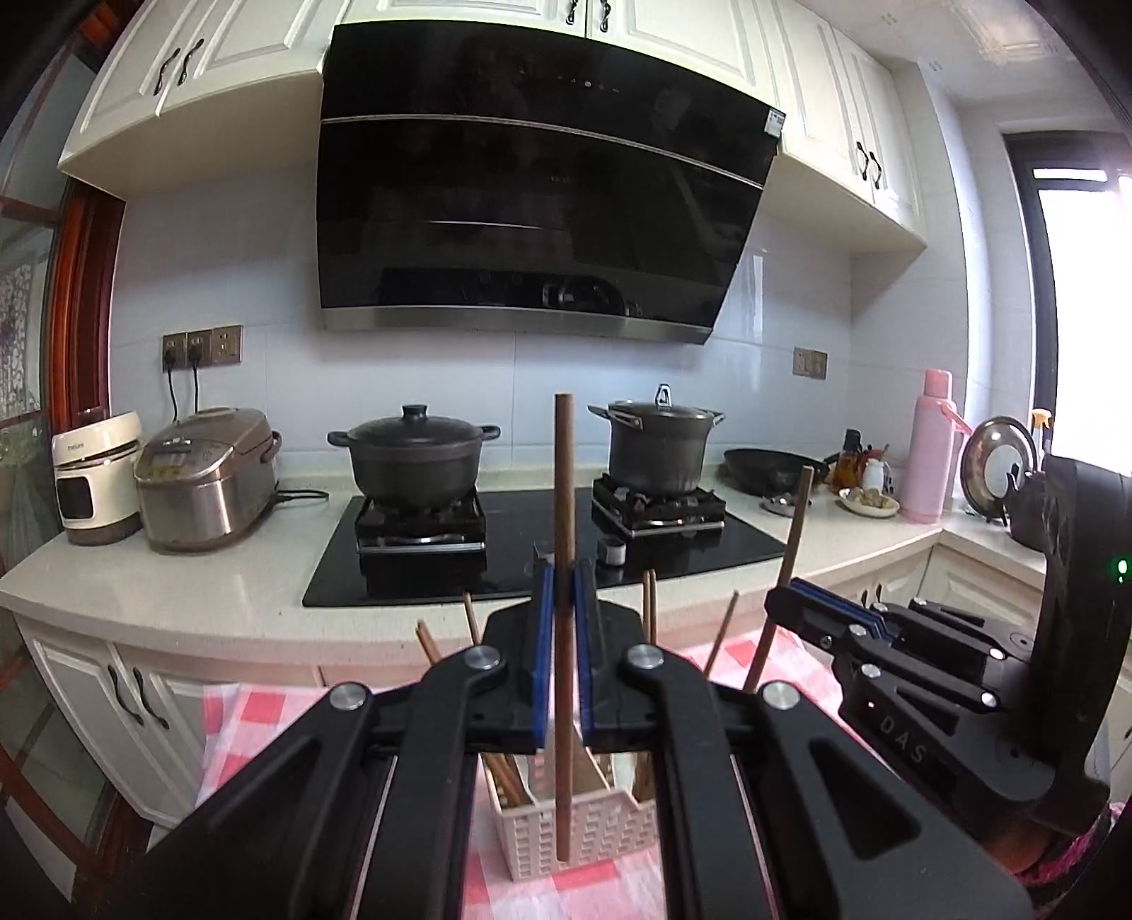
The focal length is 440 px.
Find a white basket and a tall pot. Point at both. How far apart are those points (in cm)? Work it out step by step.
White basket: pixel (610, 825), depth ≈ 24.1 cm
Tall pot: pixel (658, 442), depth ≈ 77.1 cm
Offset across the image ≈ 33.5 cm
Depth offset = 77.1 - 24.1 = 53.0 cm
Total distance = sqrt(offset across the image^2 + depth offset^2) = sqrt(33.5^2 + 53.0^2) = 62.7 cm
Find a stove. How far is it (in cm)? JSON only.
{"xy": [347, 576], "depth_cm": 55.8}
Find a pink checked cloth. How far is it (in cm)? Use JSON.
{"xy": [245, 717], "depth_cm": 36.5}
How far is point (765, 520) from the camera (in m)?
0.881
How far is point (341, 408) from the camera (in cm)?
91.7
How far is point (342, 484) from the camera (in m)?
0.933
